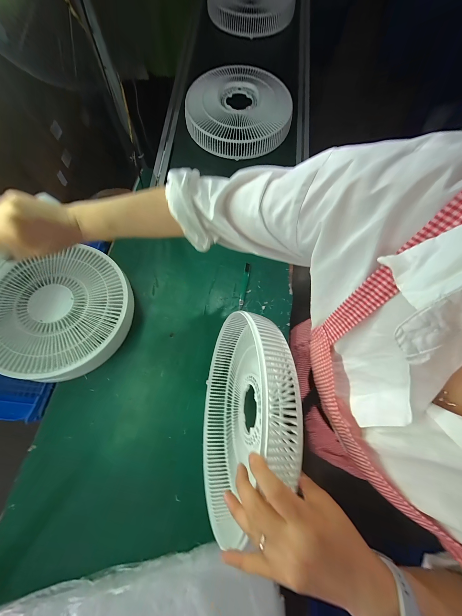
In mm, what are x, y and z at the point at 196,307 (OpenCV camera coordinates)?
(-102, -2, 654)

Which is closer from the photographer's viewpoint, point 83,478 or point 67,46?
point 83,478

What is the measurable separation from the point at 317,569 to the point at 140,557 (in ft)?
1.553

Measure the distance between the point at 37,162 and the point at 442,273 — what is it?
1678 mm

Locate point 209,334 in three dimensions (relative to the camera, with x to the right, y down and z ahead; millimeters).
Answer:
(-65, 77, 646)

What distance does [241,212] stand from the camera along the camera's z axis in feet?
0.941

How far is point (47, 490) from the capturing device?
479 mm

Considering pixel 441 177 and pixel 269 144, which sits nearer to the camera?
pixel 441 177

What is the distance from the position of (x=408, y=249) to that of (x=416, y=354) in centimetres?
8.2

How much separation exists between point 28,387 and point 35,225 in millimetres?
488

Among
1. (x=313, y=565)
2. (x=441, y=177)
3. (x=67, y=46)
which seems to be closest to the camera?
(x=441, y=177)

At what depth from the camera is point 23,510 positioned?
46.0cm

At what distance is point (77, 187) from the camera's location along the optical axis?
130.4cm

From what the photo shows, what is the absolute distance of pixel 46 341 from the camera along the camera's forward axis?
1.664ft

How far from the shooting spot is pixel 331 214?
203 mm

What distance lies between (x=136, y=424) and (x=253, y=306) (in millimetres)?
444

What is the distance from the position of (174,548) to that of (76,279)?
652mm

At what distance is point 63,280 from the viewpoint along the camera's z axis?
1.862 ft

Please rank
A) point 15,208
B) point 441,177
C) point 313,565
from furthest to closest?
point 15,208
point 313,565
point 441,177

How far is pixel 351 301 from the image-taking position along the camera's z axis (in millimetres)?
214

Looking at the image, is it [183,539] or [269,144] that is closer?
[183,539]

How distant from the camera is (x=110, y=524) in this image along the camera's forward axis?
47.2cm

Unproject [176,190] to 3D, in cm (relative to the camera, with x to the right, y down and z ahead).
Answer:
(-7.5, -16.2, 30.1)
